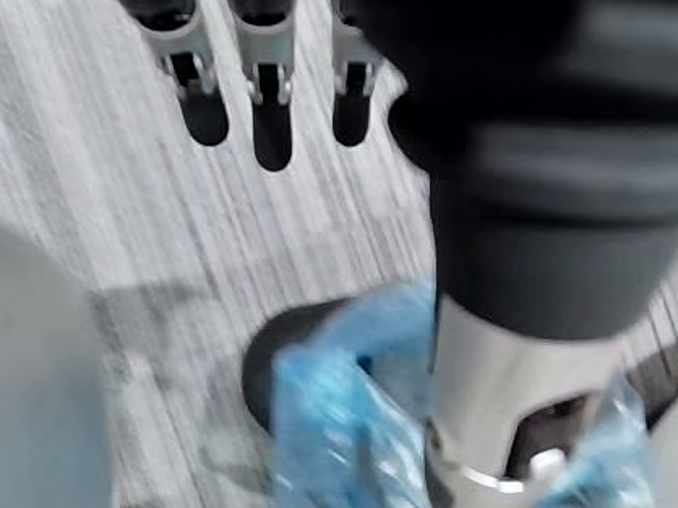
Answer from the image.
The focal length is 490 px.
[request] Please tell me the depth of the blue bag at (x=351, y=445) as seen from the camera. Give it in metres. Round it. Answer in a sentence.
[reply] Looking through the camera, the blue bag at (x=351, y=445) is about 0.29 m away.
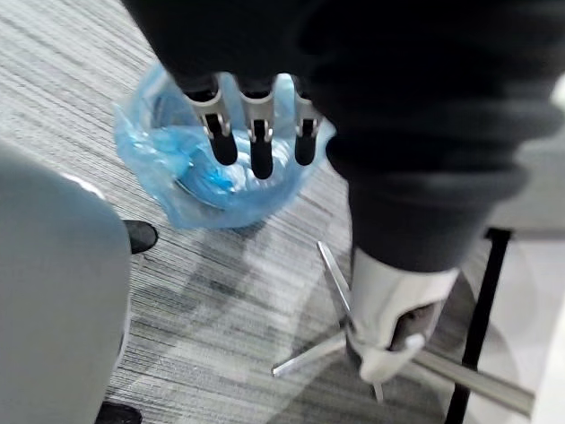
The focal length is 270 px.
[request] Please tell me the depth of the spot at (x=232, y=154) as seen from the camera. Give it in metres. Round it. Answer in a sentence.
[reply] Looking through the camera, the spot at (x=232, y=154) is about 0.16 m away.
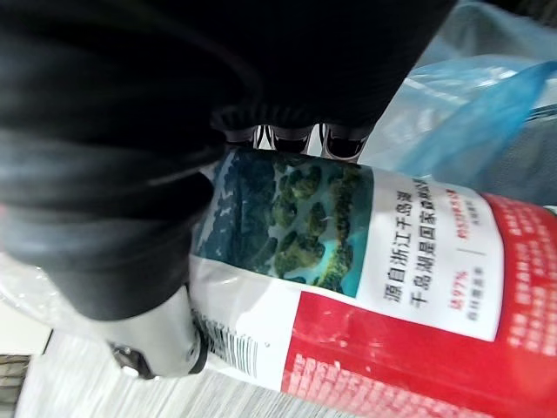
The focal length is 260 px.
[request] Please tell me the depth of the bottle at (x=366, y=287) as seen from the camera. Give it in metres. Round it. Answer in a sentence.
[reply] Looking through the camera, the bottle at (x=366, y=287) is about 0.08 m away.
